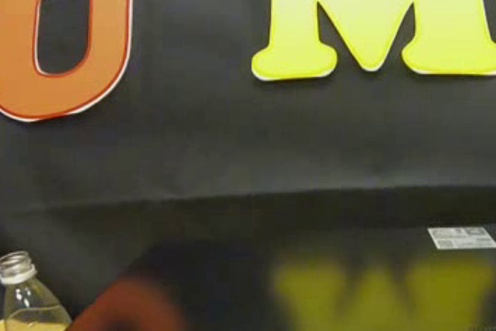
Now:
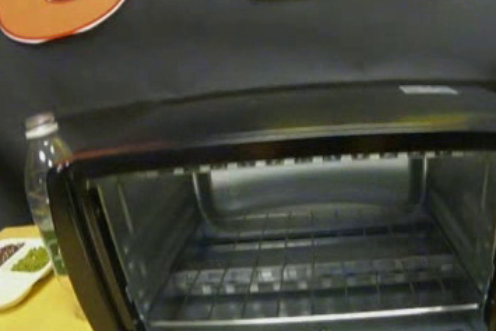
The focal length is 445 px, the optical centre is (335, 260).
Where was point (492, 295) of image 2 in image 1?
out of view
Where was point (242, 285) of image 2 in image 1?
out of view
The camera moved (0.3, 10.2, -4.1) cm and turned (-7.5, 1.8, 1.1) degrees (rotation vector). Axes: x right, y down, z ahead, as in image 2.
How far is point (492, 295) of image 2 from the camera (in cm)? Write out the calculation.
Match in image 1: out of view, so can't triangulate
Depth by eye ≈ 27.1 cm
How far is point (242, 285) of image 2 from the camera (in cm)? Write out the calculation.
Match in image 1: out of view, so can't triangulate
Depth by eye ≈ 34.9 cm
